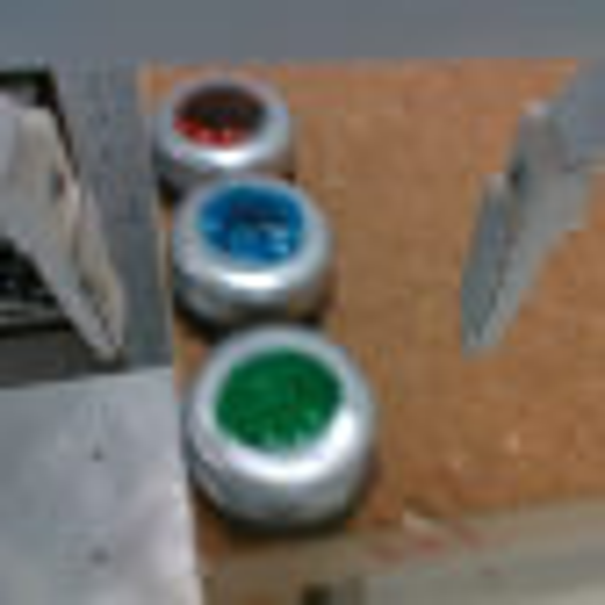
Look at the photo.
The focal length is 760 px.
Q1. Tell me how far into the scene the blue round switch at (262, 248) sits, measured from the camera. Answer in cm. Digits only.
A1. 30.1

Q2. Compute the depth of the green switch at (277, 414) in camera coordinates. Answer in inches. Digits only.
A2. 10.1

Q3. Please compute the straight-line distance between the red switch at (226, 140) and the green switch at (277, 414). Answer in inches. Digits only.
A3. 5.6

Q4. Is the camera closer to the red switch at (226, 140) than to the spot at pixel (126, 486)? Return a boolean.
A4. True

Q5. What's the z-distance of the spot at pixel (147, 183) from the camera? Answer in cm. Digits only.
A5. 135.6

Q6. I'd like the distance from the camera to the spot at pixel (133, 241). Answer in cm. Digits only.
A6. 144.3

